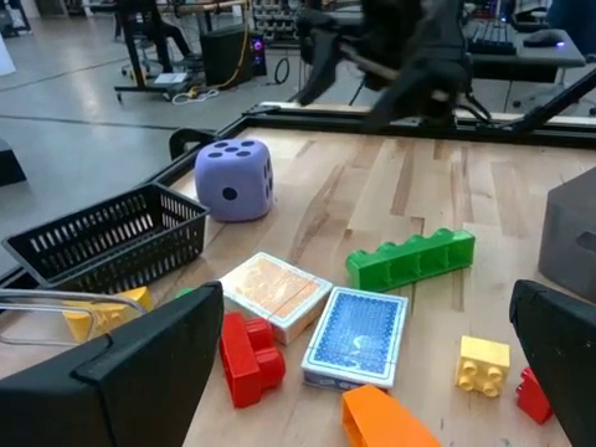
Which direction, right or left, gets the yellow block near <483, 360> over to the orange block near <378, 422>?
Left
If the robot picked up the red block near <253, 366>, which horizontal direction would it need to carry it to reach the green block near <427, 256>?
Right
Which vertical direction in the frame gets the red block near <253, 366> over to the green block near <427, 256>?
Up
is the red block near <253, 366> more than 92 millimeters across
Nope
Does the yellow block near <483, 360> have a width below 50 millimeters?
Yep
